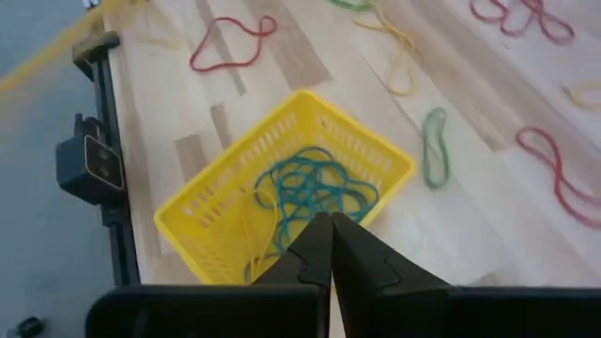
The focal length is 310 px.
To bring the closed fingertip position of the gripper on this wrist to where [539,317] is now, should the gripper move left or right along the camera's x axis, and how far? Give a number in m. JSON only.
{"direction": "right", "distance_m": 0.018}

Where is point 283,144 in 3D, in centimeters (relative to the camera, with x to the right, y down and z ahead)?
(-1.6, -2.4, 26.4)

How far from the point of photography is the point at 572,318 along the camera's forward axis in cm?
3.6

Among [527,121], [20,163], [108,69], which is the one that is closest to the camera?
[527,121]

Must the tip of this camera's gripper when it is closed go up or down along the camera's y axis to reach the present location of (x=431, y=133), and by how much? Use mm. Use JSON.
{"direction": "up", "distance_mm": 54}

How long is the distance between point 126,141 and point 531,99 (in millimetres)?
405

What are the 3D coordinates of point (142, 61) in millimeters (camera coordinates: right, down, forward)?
(-195, -135, 370)

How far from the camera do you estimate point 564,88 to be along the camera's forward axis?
28.9 cm

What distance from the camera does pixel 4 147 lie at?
1330 millimetres

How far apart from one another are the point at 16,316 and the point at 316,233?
149.8cm

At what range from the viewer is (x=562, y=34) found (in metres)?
0.321

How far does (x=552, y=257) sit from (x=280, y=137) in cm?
22.7

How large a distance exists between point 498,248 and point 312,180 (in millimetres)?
154

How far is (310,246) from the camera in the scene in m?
0.077

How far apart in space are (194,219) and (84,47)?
1.021 feet

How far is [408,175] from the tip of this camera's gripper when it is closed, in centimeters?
11.4

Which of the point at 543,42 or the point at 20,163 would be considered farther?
the point at 20,163

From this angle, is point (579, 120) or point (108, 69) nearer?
point (579, 120)

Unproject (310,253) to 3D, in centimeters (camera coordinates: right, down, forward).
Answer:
(0.2, 1.9, 7.3)

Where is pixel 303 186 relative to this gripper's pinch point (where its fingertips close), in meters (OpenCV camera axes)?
(-0.009, -0.006, 0.155)

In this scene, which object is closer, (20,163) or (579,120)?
(579,120)

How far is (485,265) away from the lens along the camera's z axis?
22.6 cm

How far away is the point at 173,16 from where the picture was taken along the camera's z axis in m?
0.405

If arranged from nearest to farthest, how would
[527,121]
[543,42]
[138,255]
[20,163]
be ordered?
[138,255] < [527,121] < [543,42] < [20,163]

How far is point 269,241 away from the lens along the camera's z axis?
0.247 meters

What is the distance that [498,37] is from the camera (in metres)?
0.328

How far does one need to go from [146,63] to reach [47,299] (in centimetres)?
118.3
